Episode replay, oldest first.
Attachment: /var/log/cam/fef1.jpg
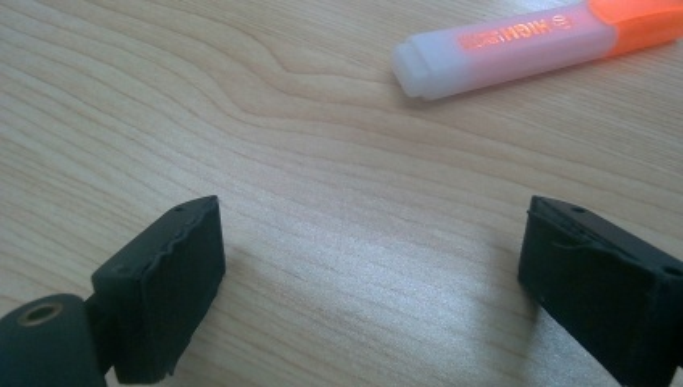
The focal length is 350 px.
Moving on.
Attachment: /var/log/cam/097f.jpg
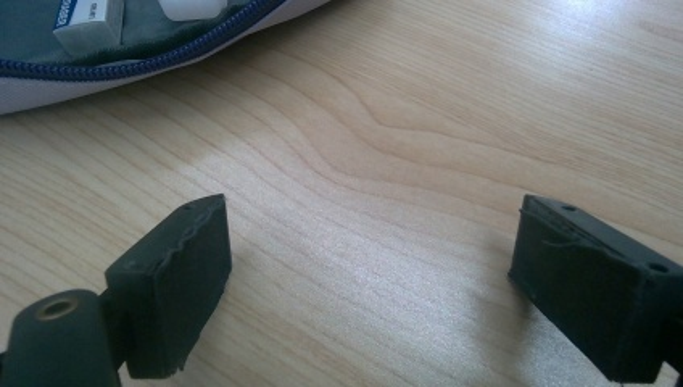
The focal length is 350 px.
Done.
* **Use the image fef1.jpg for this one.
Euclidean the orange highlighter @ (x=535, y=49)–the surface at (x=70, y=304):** 149 mm
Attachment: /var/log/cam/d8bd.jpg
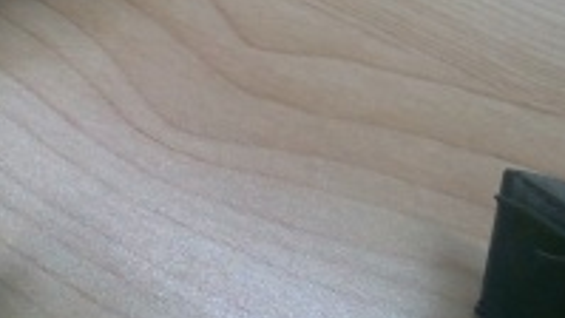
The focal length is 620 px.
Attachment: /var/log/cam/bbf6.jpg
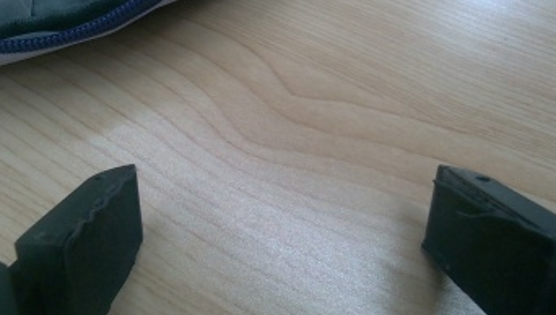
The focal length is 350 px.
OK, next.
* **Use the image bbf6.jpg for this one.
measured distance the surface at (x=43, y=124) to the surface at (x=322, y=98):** 97 mm
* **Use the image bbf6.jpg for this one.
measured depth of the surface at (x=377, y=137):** 120 mm
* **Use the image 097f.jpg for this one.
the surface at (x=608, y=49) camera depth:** 144 mm
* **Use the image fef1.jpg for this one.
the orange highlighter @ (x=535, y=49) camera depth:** 125 mm
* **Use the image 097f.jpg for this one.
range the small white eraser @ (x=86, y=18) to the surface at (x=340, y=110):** 96 mm
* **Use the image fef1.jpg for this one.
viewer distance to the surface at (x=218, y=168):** 116 mm
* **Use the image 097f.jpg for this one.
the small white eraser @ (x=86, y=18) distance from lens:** 123 mm
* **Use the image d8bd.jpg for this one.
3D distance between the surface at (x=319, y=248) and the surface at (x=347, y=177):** 15 mm
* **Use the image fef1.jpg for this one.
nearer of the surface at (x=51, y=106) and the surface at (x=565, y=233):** The surface at (x=565, y=233)
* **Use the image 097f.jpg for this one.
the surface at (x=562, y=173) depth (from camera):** 116 mm
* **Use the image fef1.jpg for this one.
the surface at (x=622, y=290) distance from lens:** 61 mm
